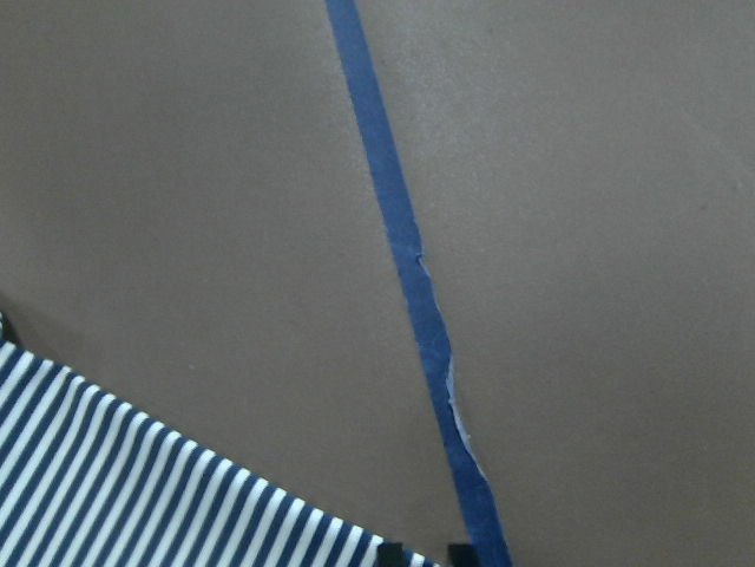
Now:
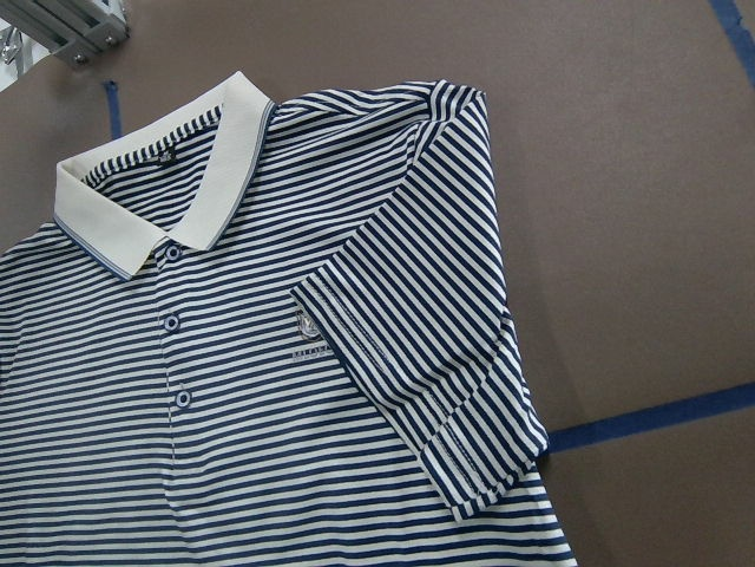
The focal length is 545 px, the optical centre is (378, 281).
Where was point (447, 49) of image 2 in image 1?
out of view
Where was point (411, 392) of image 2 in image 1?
out of view
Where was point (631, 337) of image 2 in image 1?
out of view
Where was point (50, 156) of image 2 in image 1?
out of view
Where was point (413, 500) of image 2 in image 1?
out of view
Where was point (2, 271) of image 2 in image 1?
out of view
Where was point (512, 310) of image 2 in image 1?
out of view
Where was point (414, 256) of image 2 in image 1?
out of view
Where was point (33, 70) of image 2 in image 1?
out of view
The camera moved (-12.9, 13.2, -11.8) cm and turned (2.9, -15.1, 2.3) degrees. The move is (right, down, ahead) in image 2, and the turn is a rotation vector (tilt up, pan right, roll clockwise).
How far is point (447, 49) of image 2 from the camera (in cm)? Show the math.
Match in image 1: out of view, so can't triangulate
Depth ≈ 34.2 cm
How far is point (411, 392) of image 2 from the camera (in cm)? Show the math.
Match in image 1: out of view, so can't triangulate
Depth ≈ 29.2 cm
